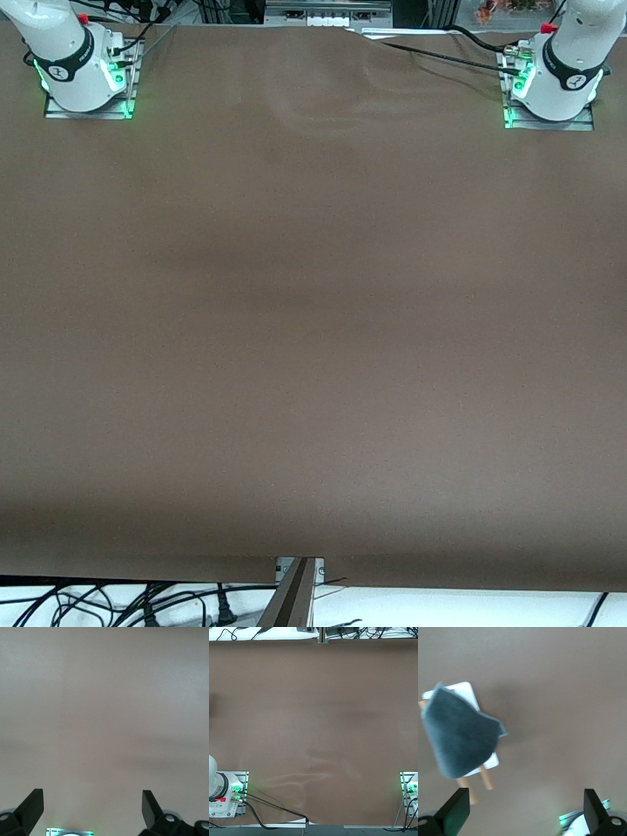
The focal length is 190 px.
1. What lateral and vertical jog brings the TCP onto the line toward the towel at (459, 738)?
142 mm to the left, then 6 mm up
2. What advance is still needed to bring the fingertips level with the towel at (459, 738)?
about 200 mm
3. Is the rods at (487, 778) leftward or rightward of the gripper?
left
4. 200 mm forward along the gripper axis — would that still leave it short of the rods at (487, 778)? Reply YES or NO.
YES
